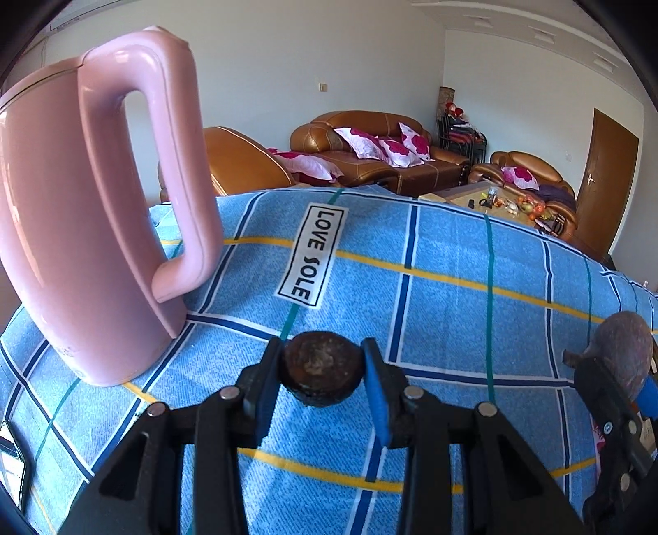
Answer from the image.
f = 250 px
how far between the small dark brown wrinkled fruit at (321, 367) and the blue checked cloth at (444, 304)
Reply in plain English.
That's roughly 130mm.
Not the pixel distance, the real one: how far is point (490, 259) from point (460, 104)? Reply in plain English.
It's about 4436mm.
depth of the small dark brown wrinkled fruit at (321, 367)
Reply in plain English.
Looks like 97mm.
